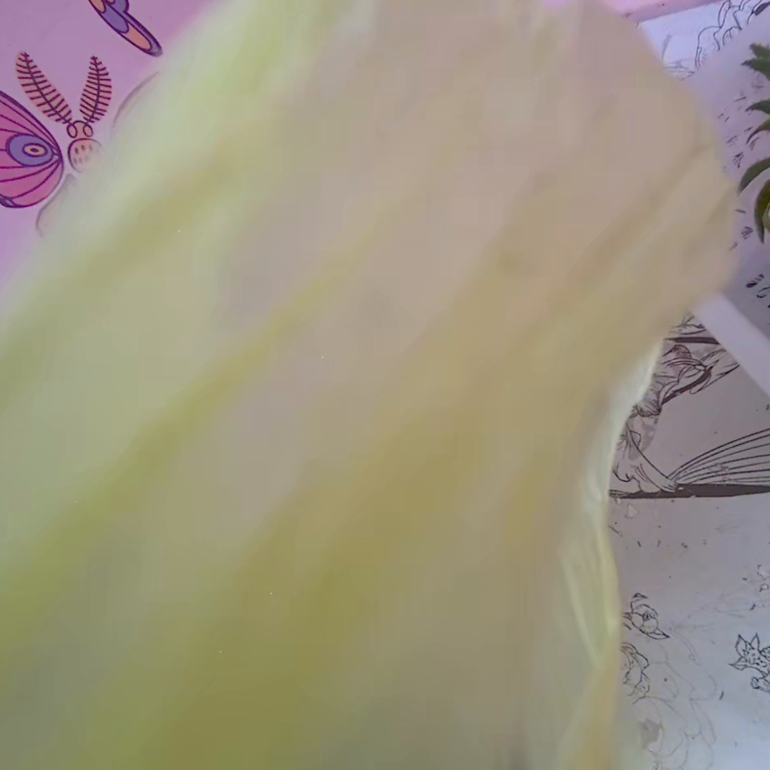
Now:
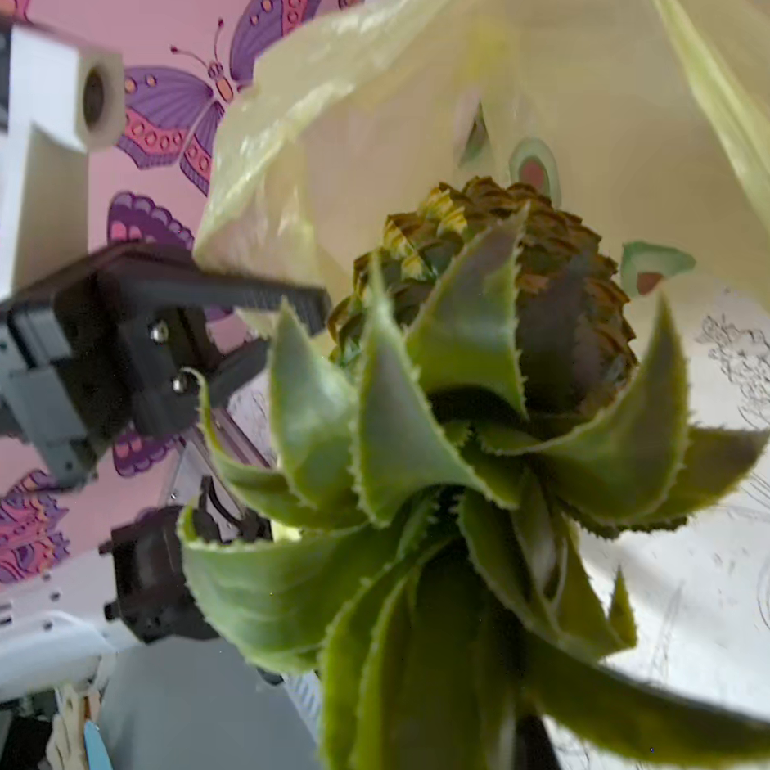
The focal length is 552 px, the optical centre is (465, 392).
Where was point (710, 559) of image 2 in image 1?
out of view
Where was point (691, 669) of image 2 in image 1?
out of view
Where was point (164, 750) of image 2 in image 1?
out of view
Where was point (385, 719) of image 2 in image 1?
moved
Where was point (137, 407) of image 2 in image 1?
out of view
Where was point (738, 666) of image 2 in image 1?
out of view
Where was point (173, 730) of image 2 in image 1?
out of view
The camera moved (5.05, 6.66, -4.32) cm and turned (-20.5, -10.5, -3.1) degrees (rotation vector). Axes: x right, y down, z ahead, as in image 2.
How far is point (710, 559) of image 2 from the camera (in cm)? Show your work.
In image 1: out of view, so can't triangulate
Depth ≈ 28.8 cm
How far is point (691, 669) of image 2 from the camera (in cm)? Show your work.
In image 1: out of view, so can't triangulate
Depth ≈ 28.7 cm
